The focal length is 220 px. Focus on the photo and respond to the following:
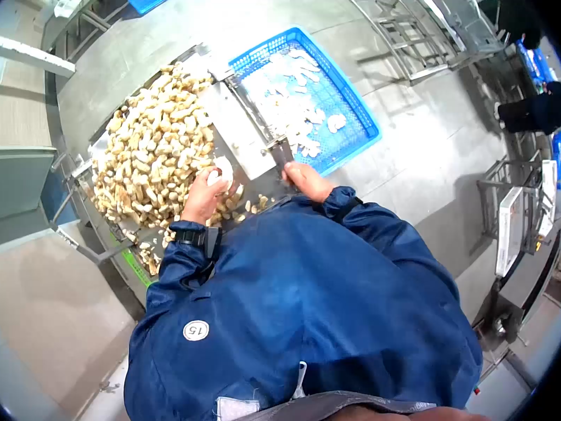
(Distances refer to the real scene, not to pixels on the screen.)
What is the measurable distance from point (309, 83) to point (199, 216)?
69.2cm

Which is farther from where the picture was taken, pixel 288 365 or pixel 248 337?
pixel 248 337

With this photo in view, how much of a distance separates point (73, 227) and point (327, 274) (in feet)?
5.632

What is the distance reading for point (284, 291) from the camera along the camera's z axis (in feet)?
0.705

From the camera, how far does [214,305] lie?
0.226 m

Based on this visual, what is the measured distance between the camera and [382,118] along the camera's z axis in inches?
50.78

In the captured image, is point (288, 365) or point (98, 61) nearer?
point (288, 365)

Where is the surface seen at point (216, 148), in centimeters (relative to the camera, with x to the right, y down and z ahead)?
(-18.0, -17.6, 57.8)

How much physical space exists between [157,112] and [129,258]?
644mm

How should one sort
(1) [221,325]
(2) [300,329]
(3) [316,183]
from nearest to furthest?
(2) [300,329], (1) [221,325], (3) [316,183]

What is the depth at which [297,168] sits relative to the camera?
1.529ft

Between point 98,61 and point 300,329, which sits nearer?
point 300,329

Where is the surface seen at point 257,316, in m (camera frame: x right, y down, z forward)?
(-0.021, 0.109, 0.202)

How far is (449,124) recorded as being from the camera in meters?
1.302

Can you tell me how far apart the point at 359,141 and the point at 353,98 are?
176mm

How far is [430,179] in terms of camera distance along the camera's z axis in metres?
1.310

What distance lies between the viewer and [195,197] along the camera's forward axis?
0.450 meters

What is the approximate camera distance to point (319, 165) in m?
0.832

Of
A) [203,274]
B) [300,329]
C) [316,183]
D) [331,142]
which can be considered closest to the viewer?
[300,329]

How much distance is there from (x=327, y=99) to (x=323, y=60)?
0.168 meters

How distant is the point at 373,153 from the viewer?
134.9 centimetres

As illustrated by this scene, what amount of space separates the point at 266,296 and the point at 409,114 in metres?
1.664

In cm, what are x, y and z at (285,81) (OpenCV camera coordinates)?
(3.1, -51.6, 75.7)
